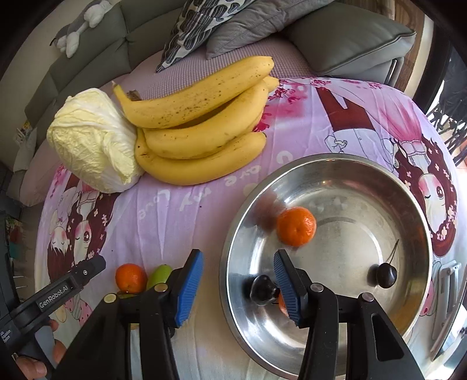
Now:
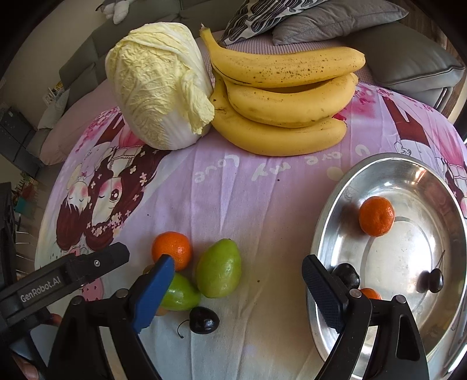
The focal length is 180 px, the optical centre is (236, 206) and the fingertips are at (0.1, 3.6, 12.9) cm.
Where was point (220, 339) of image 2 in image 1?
[178, 343]
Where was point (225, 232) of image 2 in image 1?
[165, 258]
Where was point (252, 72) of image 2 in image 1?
[156, 119]
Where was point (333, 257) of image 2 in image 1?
[253, 270]
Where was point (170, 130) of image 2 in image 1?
[110, 181]
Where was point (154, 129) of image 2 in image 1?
[99, 183]
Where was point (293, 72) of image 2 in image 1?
[191, 107]
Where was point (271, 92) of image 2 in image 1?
[179, 129]
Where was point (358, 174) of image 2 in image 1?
[268, 188]
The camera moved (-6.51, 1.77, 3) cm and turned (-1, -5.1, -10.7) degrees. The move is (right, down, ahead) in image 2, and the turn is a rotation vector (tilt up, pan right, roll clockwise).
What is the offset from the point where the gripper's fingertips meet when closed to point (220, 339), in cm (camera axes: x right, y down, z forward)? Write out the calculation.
In image 1: (178, 343)
Lens distortion: too large to triangulate
Depth ≈ 13.2 cm
Right of the camera ≈ -1.5 cm
Down from the camera ≈ 12.3 cm
Offset = (right, down, depth) - fingertips = (-1.5, 12.3, 13.2) - (0.1, 3.6, 12.9) = (-1.6, 8.7, 0.3) cm
If I closed now, would that point be between the fingertips? no
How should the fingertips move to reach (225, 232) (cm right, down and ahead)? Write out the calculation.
In image 1: (165, 258)
Lens distortion: too large to triangulate
Depth ≈ 17.1 cm
Right of the camera = (x - centre x) × depth / focal length = (225 - 236) × 17.1 / 180 = -1.0 cm
Down from the camera = (y - centre y) × depth / focal length = (232 - 206) × 17.1 / 180 = 2.5 cm
Offset = (right, down, depth) - fingertips = (-1.0, 2.5, 17.1) - (0.1, 3.6, 12.9) = (-1.1, -1.1, 4.2) cm
If I closed now, would that point be between the fingertips? no
